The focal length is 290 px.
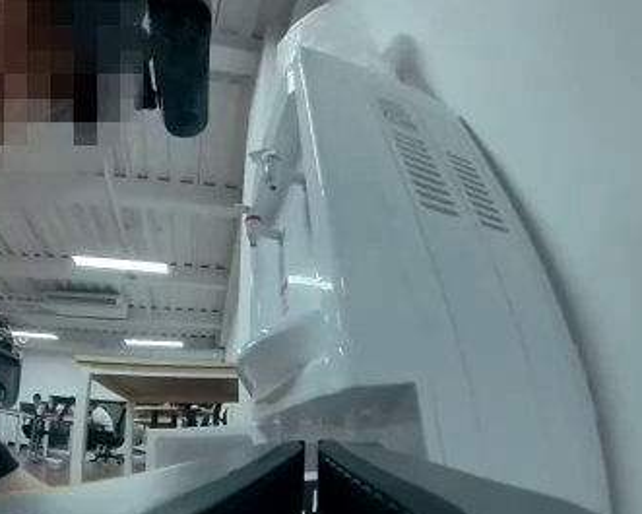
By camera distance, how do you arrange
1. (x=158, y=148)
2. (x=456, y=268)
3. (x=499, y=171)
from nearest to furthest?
(x=456, y=268), (x=499, y=171), (x=158, y=148)

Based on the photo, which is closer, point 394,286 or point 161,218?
point 394,286

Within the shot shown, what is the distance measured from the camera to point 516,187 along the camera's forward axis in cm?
35.9

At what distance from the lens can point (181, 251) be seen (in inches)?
156.46

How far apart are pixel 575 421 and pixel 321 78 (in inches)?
17.47

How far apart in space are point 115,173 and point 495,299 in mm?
3619

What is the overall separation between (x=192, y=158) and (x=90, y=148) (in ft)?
3.548

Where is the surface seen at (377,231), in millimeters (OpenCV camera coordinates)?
(40, -19, 210)

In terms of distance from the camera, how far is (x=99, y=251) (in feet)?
11.679

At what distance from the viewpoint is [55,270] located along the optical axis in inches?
135.69

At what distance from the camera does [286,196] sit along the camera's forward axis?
44.3 centimetres

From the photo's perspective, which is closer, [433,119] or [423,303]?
[423,303]

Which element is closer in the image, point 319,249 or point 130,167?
point 319,249

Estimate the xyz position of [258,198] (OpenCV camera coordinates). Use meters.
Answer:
(-0.095, -0.091, 0.451)

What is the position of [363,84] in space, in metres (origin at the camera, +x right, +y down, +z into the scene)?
(0.055, -0.228, 0.367)

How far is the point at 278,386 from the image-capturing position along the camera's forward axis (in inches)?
9.38

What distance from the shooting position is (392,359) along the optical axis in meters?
0.156

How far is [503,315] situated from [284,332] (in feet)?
0.587

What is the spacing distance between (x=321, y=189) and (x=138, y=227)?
3.985m

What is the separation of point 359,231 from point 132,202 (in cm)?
340.2

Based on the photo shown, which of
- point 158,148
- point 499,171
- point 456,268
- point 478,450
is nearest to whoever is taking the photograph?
point 478,450

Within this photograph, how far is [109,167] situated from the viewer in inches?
106.50

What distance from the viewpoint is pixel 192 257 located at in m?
4.120
